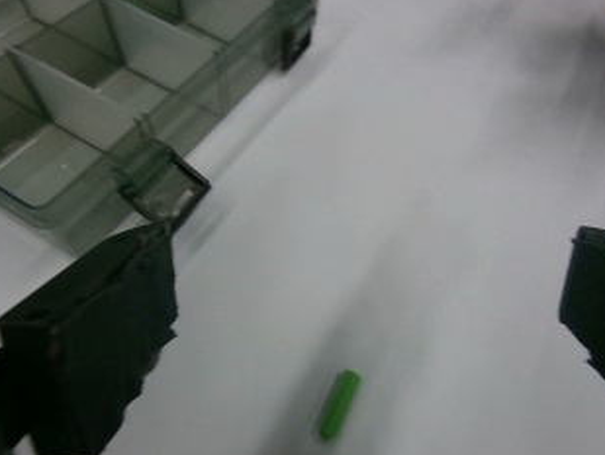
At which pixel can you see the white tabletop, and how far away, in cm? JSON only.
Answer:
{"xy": [461, 169], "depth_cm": 22.2}

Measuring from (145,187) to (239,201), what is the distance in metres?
0.044

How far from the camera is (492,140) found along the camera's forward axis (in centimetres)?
23.5

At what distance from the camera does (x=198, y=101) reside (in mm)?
186

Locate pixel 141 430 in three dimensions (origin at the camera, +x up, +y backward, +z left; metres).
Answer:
(-0.070, -0.150, 0.055)

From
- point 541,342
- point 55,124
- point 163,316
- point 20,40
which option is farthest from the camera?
point 20,40

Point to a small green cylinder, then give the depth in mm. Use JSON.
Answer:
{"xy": [337, 404], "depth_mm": 154}

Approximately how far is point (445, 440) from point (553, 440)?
4.5 centimetres

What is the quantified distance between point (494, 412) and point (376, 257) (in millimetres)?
78

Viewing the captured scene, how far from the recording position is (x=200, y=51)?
0.619ft

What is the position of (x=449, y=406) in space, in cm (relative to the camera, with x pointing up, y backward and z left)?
(-7.0, -16.3, -5.8)

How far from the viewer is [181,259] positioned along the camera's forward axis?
181 millimetres

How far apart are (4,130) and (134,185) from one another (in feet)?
0.234

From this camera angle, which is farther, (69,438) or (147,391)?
(147,391)

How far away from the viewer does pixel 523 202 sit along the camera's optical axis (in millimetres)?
216

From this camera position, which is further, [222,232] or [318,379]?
[222,232]

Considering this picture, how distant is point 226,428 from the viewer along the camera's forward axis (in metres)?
0.153

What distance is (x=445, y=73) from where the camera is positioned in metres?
0.257

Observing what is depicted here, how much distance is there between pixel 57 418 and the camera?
0.062 metres
